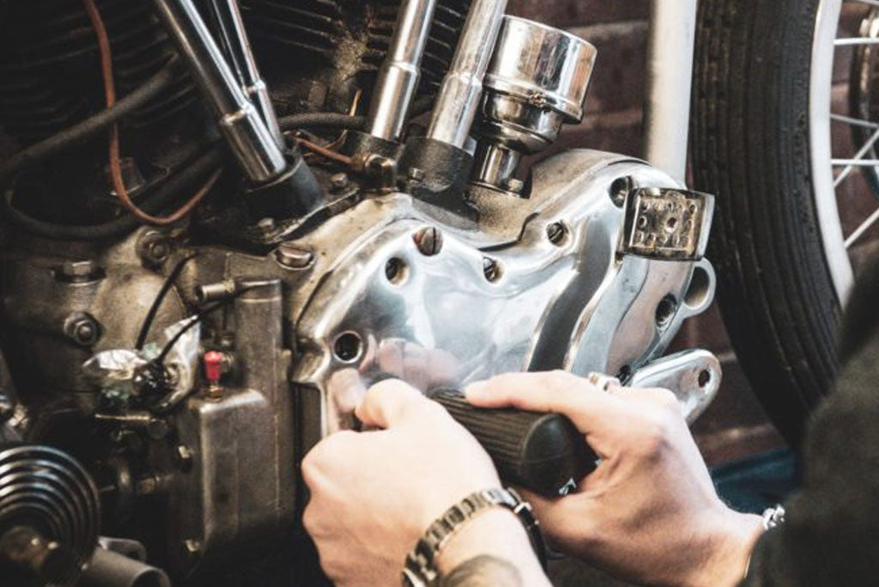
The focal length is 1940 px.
* **the rubber grip at <524, 443> real width:** 3.9 cm
* **the polished metal casing at <528, 97> est. width:** 6.3 cm
* **longest side of the polished metal casing at <528, 97>:** 10.5 cm
* **closer one (the rubber grip at <524, 443>, the polished metal casing at <528, 97>):** The rubber grip
